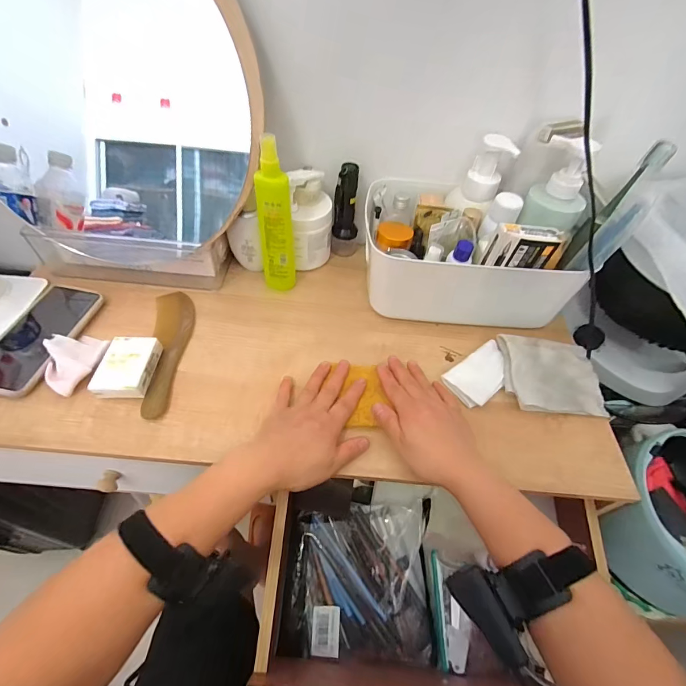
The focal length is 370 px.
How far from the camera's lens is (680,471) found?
460mm

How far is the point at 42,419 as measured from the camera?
0.407 meters

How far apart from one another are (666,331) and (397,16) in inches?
22.37

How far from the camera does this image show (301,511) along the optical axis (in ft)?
1.484

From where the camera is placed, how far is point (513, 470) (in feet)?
1.328

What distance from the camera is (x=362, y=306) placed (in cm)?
55.5

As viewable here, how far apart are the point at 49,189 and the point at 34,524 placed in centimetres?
68.3

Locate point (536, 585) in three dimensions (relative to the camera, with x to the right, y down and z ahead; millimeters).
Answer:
(147, 184, 279)

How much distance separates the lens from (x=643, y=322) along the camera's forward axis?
517mm

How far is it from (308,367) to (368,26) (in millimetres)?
480

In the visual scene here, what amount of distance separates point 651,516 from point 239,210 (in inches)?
23.50

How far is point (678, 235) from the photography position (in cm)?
43.5

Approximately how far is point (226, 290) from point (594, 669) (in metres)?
0.553

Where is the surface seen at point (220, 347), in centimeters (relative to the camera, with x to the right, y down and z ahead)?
(-16.3, 0.6, 48.9)

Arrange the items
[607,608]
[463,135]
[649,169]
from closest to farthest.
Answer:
[607,608], [649,169], [463,135]

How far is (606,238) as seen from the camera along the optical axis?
0.423 meters

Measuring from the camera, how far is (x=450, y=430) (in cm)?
39.2

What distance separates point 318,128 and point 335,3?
14.7cm

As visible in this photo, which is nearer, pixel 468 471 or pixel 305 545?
pixel 468 471

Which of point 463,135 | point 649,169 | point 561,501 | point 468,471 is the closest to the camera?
point 468,471

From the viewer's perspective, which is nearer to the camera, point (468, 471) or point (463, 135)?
point (468, 471)

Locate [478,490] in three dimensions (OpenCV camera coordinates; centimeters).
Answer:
(12.1, 13.2, 32.8)

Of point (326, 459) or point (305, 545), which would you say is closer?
point (326, 459)
